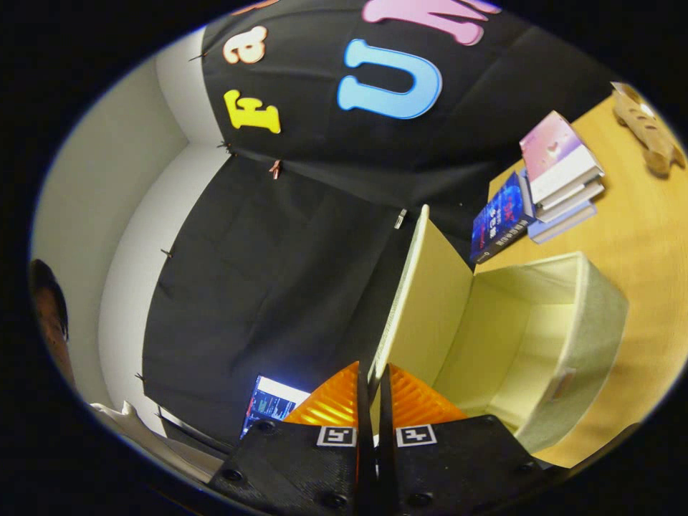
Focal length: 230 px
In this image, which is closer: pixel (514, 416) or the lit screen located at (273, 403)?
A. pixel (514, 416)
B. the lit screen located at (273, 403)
A.
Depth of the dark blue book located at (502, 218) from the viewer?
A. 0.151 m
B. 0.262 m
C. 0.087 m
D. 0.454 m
D.
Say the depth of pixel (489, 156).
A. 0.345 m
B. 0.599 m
B.
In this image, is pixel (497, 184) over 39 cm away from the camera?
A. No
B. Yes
B.
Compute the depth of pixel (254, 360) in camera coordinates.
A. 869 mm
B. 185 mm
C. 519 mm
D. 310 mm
A.
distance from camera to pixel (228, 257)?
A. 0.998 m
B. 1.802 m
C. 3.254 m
A.
